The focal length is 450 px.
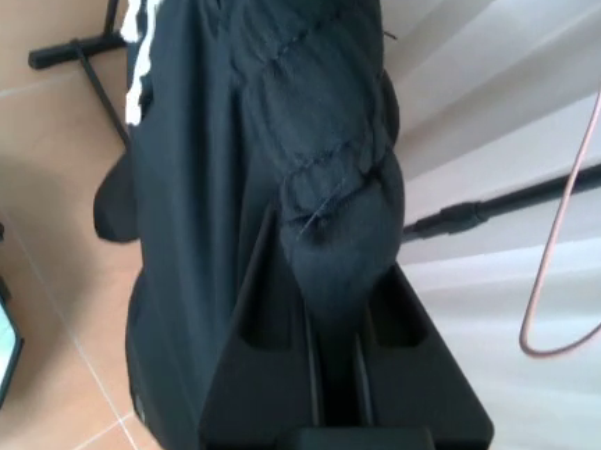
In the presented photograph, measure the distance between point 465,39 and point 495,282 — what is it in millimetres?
571

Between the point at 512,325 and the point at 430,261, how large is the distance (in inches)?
10.09

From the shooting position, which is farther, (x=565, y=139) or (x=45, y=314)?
(x=45, y=314)

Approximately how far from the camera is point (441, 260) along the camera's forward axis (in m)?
1.207

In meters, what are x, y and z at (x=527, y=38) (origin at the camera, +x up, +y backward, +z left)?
(0.313, -0.758, -0.379)

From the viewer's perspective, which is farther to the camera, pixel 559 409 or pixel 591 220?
pixel 559 409

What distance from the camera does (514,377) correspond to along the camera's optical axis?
3.951ft

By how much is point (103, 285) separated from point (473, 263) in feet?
3.016

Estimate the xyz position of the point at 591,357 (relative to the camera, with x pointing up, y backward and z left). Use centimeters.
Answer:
(-28.7, -98.0, -62.8)

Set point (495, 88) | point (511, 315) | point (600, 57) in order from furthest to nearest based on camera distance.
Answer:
point (511, 315) → point (495, 88) → point (600, 57)

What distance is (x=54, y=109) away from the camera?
1.120 metres

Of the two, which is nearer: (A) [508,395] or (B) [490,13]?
(B) [490,13]

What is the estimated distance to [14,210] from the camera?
1022mm

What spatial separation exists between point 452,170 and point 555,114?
27.7 cm

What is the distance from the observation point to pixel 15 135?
106.2 cm

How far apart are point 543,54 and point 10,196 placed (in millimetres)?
1145

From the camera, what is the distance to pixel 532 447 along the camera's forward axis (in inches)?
50.70

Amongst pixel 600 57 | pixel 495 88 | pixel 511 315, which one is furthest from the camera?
pixel 511 315

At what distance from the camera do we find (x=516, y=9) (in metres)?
0.747

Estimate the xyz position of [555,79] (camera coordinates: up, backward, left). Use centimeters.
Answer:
(24.0, -75.0, -42.0)

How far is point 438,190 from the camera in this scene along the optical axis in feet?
3.597

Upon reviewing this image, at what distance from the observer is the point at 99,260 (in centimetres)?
109.1
